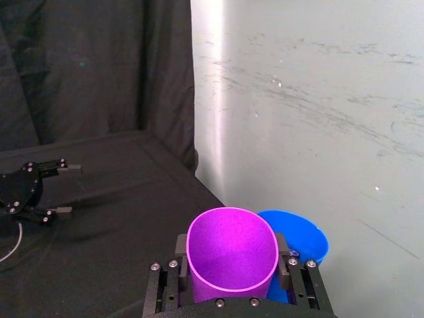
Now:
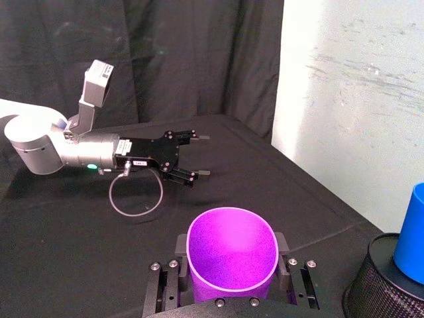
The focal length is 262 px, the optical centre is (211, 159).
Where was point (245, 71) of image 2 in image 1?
[160, 85]
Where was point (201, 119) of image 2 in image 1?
[114, 137]
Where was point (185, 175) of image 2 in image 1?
[37, 216]
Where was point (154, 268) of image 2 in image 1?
on the gripper
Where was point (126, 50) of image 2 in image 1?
[10, 65]
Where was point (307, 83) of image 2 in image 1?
[226, 94]
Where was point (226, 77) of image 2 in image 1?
[138, 92]
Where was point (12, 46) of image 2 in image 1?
out of view
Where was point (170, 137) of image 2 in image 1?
[29, 170]
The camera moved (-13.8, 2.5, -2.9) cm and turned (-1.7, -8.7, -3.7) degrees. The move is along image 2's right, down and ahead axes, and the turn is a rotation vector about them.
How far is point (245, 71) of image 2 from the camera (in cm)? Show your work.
Same point in image 1: (160, 85)
Lens distortion: small
Without the rotation = (160, 85) rotated by (1.7, 8.7, 3.7) degrees = (205, 76)
Disparity in x = 205 − 245 = -40 px
Pixels from centre = 205 − 211 = -6 px
Depth = (focal length × move right − pixels from centre × move ahead) ÷ disparity = (262 × (-13.8) − (-6) × (-2.9)) ÷ (-40) = (-3615.6 − 17.4) ÷ (-40) = -3633 ÷ (-40) = 90.8 cm
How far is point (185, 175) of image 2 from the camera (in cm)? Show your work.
Same point in image 1: (37, 216)
Lens distortion: small
Without the rotation = (37, 216) rotated by (1.7, 8.7, 3.7) degrees = (87, 194)
Disparity in x = 87 − 185 = -98 px
Pixels from centre = 87 − 211 = -124 px
Depth = (focal length × move right − pixels from centre × move ahead) ÷ disparity = (262 × (-13.8) − (-124) × (-2.9)) ÷ (-98) = (-3615.6 − 359.6) ÷ (-98) = -3975.2 ÷ (-98) = 40.6 cm
